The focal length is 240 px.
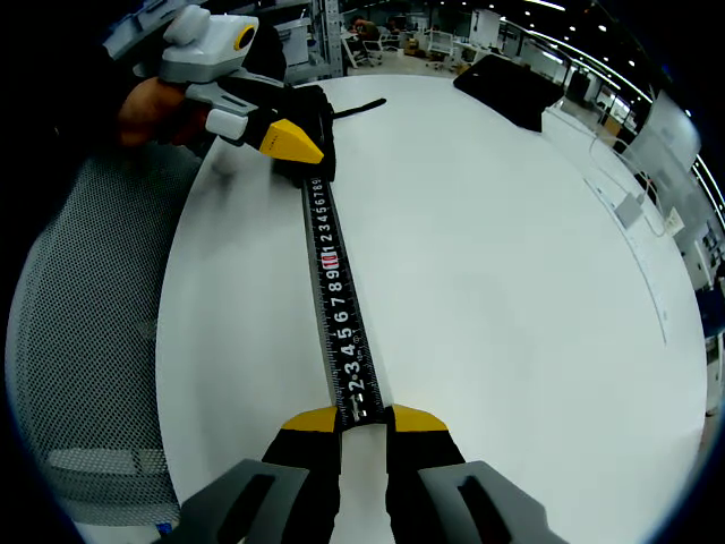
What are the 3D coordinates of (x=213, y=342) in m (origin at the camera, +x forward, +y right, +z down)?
(0.145, -0.108, 0.040)

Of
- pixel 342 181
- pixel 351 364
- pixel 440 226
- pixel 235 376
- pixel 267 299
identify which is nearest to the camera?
pixel 351 364

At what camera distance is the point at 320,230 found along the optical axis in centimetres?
16.4

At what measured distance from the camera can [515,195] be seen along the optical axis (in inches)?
7.72

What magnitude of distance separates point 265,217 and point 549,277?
25.0 centimetres

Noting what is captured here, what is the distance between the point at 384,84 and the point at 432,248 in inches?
15.32

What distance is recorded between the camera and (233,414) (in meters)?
0.124

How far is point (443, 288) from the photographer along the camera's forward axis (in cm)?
15.7

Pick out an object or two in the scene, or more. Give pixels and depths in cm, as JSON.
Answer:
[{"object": "blade", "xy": [338, 297], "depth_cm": 13.4}]

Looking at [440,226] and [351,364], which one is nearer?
[351,364]

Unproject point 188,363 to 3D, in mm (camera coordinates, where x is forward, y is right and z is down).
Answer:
(138, -130, 57)

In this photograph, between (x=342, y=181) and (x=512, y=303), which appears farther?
(x=342, y=181)

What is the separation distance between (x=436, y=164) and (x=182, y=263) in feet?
0.867

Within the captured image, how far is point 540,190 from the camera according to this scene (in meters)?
0.201

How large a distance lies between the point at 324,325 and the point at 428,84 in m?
0.492

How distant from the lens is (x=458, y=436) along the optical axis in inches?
4.57

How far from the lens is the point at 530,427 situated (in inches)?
4.42

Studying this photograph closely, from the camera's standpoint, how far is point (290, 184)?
0.683 ft
